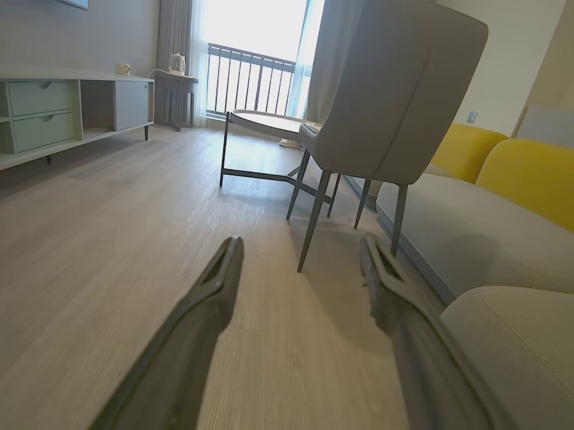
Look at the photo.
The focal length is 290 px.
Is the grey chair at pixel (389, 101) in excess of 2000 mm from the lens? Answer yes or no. no
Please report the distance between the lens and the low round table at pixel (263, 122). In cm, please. Depth: 155.2 cm.
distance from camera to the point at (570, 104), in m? Estimated at 1.914 m.
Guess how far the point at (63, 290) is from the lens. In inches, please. 36.0 in, roughly.
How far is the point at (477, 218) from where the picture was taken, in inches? 40.1 in.
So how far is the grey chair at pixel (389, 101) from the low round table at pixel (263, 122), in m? Estimated: 0.827 m.
